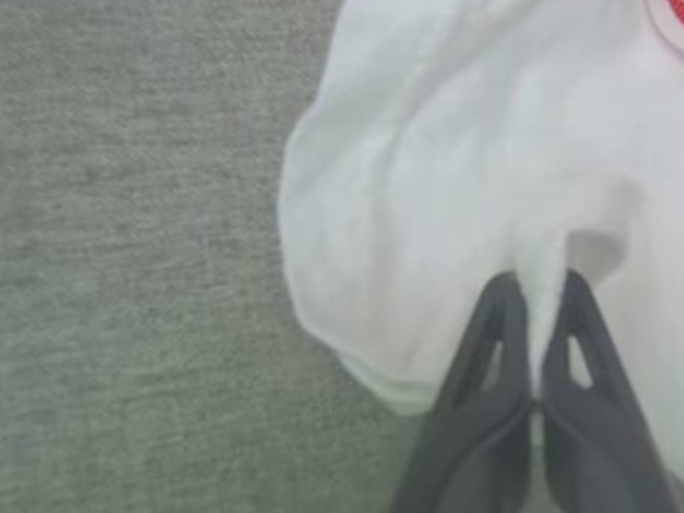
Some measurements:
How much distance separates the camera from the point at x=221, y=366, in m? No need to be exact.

Roughly 0.12 m.

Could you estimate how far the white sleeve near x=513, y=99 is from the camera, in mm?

Roughly 121 mm.

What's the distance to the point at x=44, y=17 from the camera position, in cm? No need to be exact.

Roughly 13 cm.

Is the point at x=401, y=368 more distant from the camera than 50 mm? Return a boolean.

True

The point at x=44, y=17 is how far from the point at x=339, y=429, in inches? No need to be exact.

Roughly 3 in.

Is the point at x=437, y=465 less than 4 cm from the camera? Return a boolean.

False

